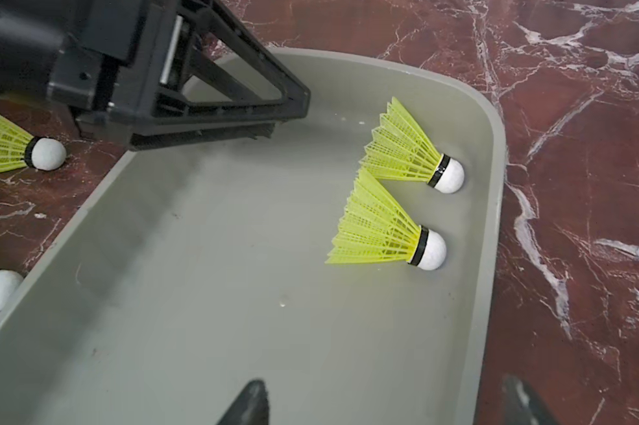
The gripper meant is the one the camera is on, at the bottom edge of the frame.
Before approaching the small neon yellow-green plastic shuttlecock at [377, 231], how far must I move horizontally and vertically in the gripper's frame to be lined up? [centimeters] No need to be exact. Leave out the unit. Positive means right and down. [-1, 8]
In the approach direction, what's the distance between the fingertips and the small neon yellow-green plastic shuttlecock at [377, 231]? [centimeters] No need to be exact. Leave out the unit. 17
